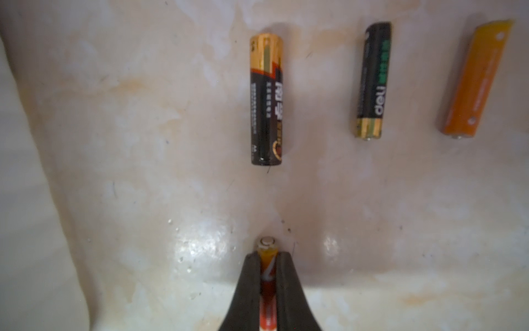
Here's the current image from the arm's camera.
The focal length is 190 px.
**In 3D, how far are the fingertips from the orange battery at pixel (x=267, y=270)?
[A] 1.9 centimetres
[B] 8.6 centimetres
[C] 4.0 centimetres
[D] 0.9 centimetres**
D

